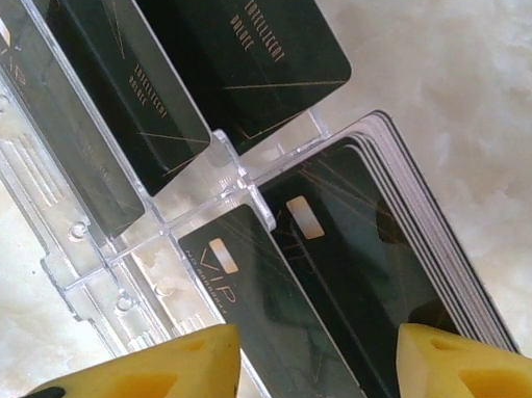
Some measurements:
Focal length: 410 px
- range to the tray at pixel <82, 247> (meters): 0.17
- the credit cards at pixel <384, 237> left/right of gripper: right
- the credit cards at pixel <384, 237> range from camera (meters): 0.09
- left/right shift for the tray at pixel <82, 247> (meters): left by 0.10
